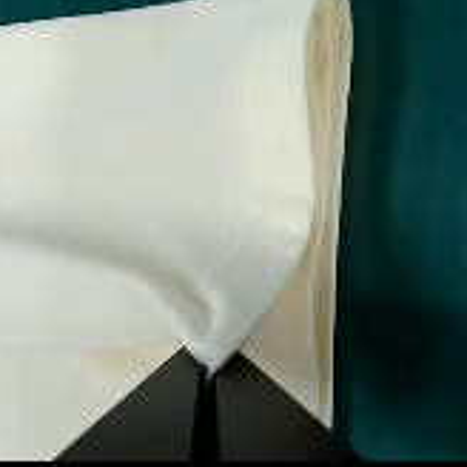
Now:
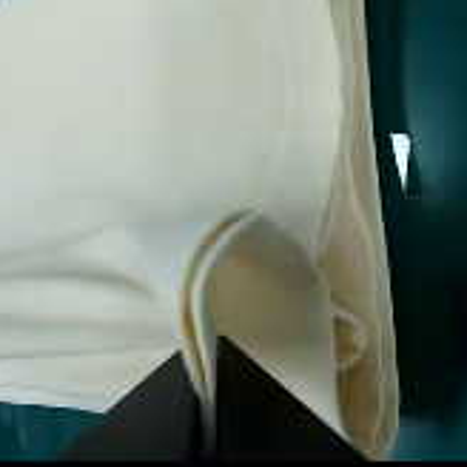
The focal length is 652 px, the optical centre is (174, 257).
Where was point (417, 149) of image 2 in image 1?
moved
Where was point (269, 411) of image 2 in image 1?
on the gripper
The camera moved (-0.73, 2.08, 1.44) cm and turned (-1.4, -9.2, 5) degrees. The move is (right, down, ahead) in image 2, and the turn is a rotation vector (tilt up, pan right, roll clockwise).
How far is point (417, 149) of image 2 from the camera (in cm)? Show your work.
Match in image 1: it moved, so can't triangulate
Depth ≈ 20.6 cm
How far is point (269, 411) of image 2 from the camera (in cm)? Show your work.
Match in image 1: it moves with the camera, so can't triangulate
Depth ≈ 12.2 cm
